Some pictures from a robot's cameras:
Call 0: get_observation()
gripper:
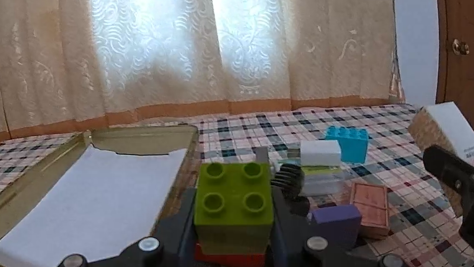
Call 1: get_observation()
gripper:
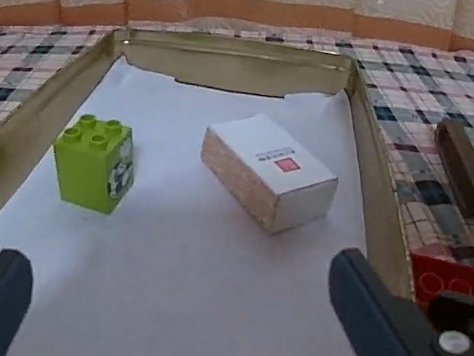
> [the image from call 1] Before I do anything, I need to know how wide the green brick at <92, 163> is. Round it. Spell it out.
four centimetres
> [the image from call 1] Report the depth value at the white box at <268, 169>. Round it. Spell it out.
twenty-two centimetres
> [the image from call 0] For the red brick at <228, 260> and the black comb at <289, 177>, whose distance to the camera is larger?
the black comb
